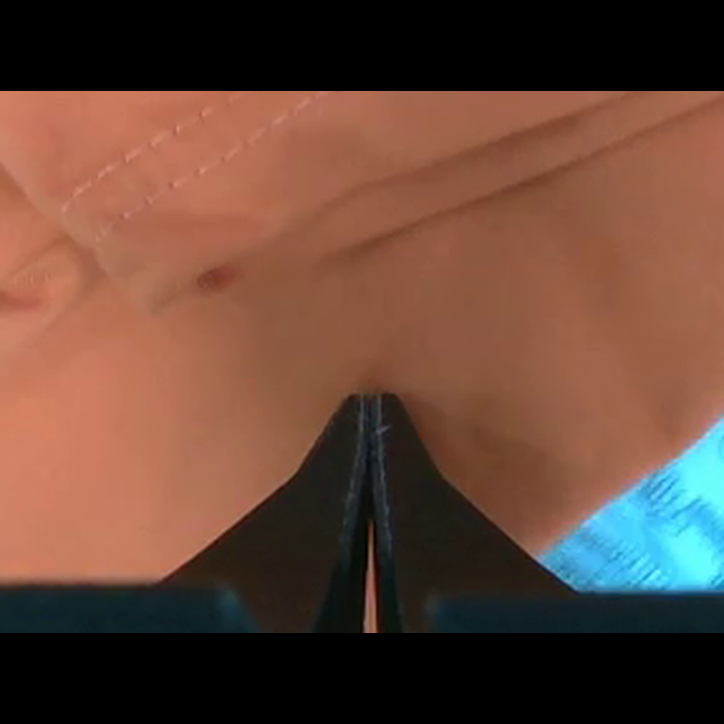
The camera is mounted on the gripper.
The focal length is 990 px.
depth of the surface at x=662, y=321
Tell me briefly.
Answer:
Close to 13.3 centimeters.
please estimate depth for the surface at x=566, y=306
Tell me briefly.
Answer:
13.6 centimeters.
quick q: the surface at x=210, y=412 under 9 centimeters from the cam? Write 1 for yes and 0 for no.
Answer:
0
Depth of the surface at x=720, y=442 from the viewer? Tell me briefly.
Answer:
I'd say 14.6 centimeters.
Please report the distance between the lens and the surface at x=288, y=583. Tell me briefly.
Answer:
Approximately 8.0 centimeters.
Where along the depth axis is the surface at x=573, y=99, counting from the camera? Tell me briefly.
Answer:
12.0 centimeters from the camera.
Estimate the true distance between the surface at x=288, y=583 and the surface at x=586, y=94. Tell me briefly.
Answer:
~7.3 centimeters
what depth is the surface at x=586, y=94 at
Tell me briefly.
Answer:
Close to 12.0 centimeters.
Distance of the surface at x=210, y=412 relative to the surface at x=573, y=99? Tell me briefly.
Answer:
approx 6.9 centimeters
